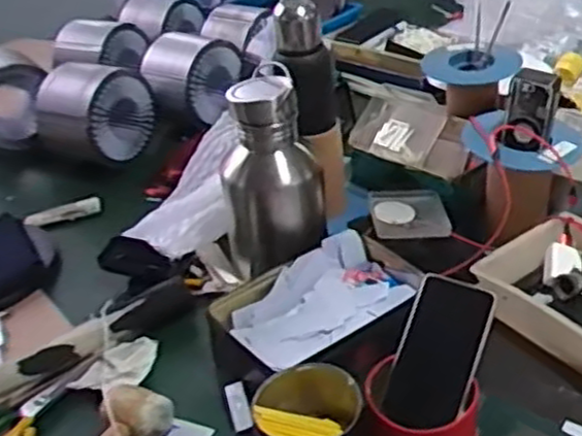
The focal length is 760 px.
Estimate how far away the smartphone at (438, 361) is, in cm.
71.8
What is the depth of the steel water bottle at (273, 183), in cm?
93.6
